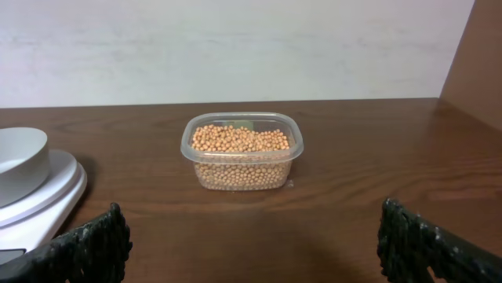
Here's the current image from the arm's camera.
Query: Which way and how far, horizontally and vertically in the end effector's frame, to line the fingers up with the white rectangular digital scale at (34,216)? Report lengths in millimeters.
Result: The in-plane displacement from the gripper axis to the white rectangular digital scale at (34,216) amounts to 240 mm to the left and 123 mm down.
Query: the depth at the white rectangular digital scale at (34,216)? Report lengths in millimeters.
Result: The camera is 281 mm from the white rectangular digital scale.
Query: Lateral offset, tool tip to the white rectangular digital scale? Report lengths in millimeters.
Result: For the white rectangular digital scale: 240 mm to the left.
